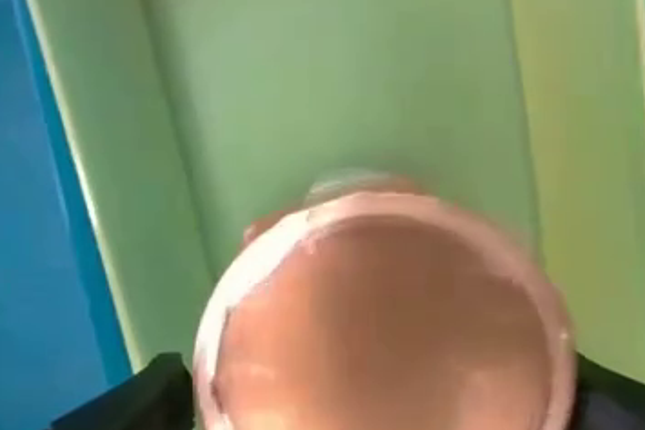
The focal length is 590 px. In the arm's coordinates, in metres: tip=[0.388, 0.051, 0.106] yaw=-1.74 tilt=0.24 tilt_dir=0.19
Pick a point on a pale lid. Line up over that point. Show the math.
Pale lid: pixel (218, 342)
Spot straight below the gripper: (368, 386)
Error right in the image ≈ -0.024 m
Error up in the image ≈ 0.011 m
Image right, in the arm's axes = (cos(yaw), sin(yaw)) = (cos(-1.74), sin(-1.74)) = (-0.168, -0.986)
Image up, in the arm's axes = (-sin(yaw), cos(yaw)) = (0.986, -0.168)
Move = error right × image right + error up × image up = -0.024 × (-0.168, -0.986) + 0.011 × (0.986, -0.168) = (0.015, 0.022) m
Goal = tip + move = (0.388, 0.051) + (0.015, 0.022) = (0.403, 0.073) m
Distance to move = √(0.015² + 0.022²) = 0.027 m
Lined up before moving (within 0.02 m)? 0.027 ≥ 0.02, so no
